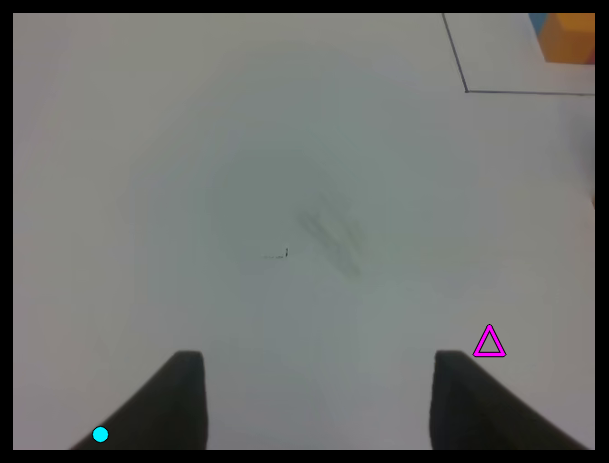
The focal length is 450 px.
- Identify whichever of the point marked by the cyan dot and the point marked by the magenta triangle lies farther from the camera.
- the point marked by the magenta triangle
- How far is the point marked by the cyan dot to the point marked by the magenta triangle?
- 319 mm
